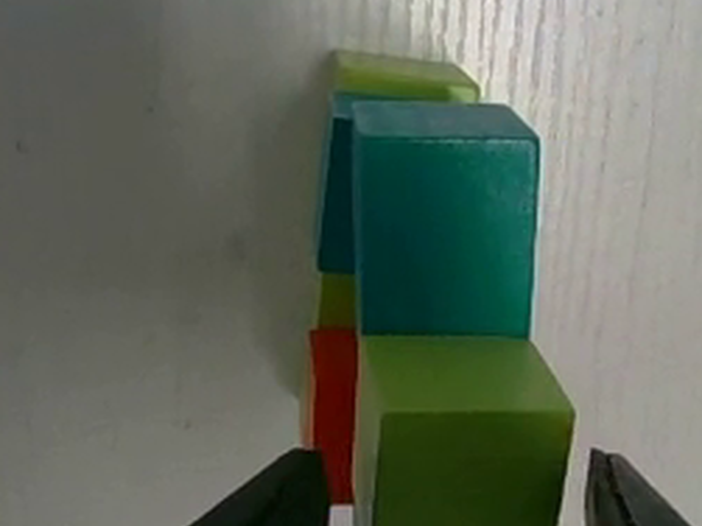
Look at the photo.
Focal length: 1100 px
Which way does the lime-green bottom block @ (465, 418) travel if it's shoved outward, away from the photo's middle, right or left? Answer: Right.
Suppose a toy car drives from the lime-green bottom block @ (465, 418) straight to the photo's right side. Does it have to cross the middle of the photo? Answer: No.
